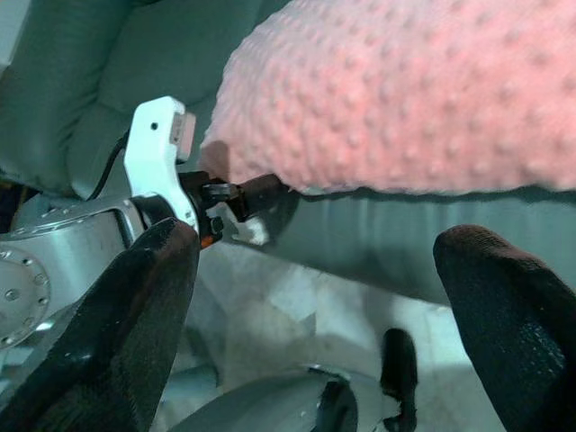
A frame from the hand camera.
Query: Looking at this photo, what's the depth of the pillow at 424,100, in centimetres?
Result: 18.4
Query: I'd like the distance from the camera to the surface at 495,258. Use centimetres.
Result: 7.6
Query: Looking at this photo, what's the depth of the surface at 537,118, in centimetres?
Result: 15.7
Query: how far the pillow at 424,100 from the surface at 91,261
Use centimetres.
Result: 20.6
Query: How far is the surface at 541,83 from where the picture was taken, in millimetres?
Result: 152
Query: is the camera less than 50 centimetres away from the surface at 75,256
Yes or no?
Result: Yes
